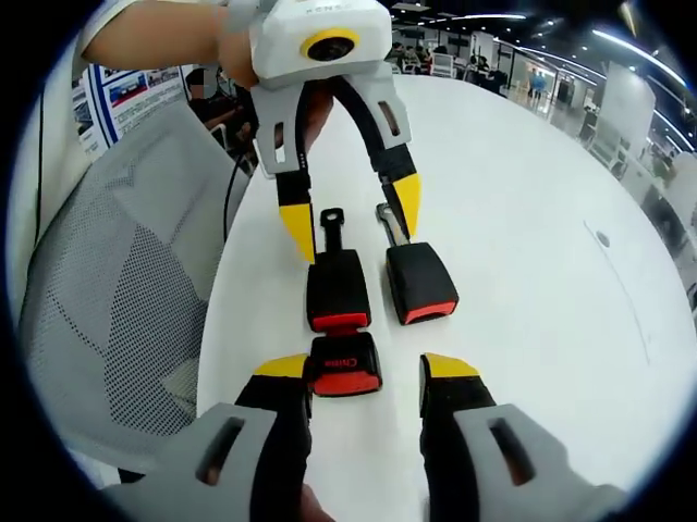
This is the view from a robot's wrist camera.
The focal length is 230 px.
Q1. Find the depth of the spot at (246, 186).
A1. 36.5 centimeters

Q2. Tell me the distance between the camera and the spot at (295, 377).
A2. 8.3 centimeters

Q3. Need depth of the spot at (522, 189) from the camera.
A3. 33.0 centimeters

